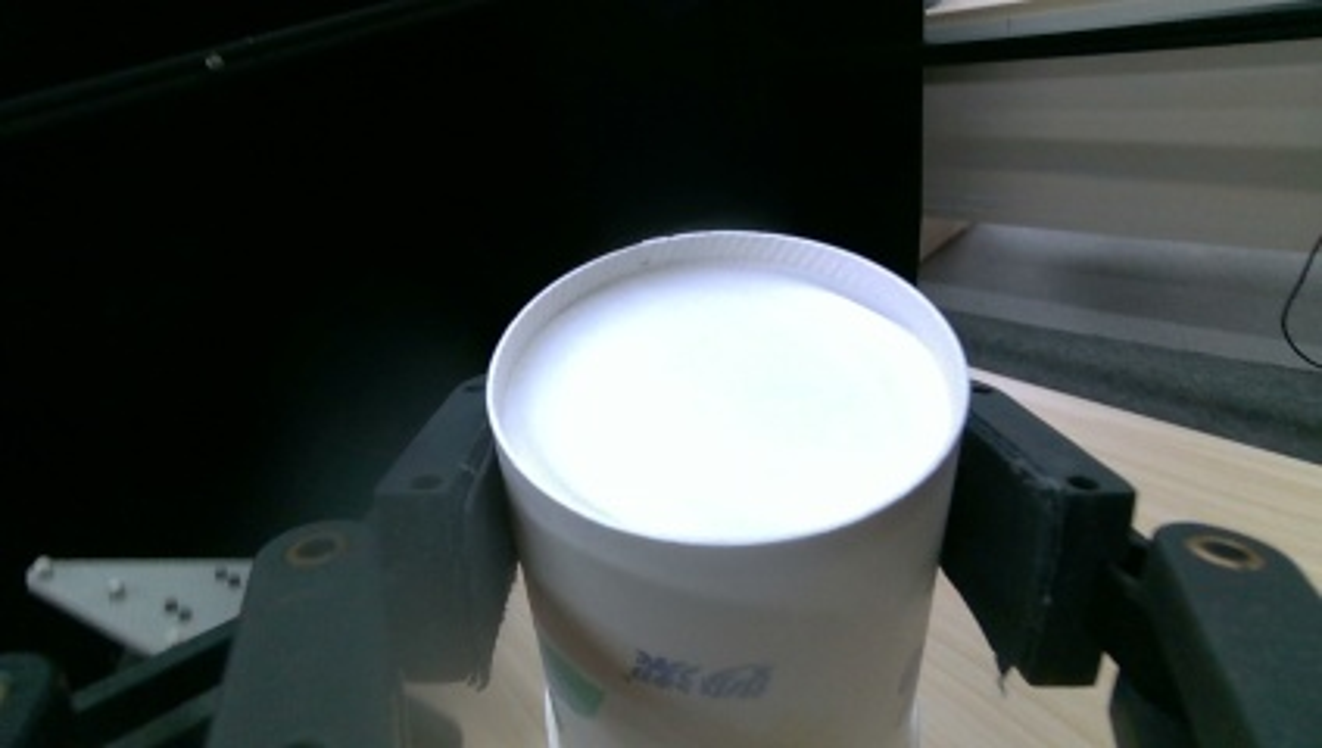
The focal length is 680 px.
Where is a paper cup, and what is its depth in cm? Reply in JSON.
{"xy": [728, 378], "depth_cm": 8.2}
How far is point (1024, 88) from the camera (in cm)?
147.3
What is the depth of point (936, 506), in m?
0.073
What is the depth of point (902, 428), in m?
0.075
